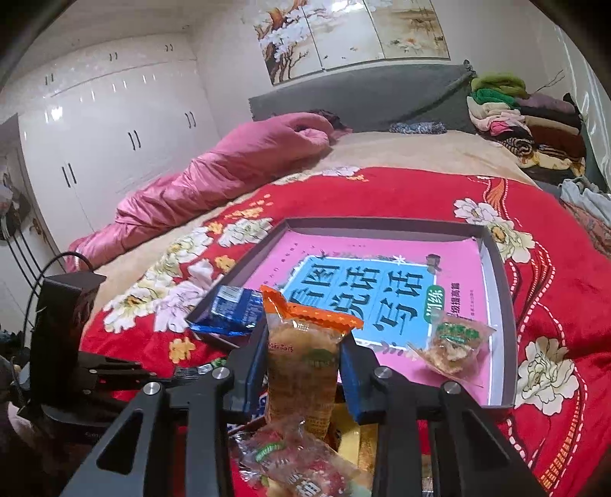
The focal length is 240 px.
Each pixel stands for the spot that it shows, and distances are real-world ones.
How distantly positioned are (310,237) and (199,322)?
0.204 m

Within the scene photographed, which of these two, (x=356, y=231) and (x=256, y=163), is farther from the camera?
(x=256, y=163)

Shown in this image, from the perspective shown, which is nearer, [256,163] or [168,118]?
[256,163]

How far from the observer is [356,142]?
1203 millimetres

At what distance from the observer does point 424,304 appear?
0.660ft

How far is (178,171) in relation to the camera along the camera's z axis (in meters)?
2.181

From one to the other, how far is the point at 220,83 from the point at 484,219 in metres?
3.079

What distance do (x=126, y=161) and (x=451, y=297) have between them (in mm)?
2596

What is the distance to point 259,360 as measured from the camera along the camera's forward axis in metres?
0.091

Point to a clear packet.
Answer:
[453, 340]

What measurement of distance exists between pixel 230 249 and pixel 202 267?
53 millimetres

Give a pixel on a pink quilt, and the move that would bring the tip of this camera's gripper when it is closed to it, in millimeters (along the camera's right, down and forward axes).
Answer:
(229,168), offset (-248, -369, 586)

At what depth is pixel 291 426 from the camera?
0.103 meters

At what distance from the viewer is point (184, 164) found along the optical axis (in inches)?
87.42

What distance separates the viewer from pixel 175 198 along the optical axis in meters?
0.654

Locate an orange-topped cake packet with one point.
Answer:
(302, 367)

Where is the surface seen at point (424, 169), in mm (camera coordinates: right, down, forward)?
(344, -278, 560)

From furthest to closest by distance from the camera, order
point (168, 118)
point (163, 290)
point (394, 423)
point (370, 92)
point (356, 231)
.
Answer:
1. point (168, 118)
2. point (370, 92)
3. point (163, 290)
4. point (356, 231)
5. point (394, 423)

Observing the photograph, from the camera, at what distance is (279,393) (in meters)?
0.108

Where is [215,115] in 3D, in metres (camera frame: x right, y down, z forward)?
(-1.104, -1.922, 2.359)
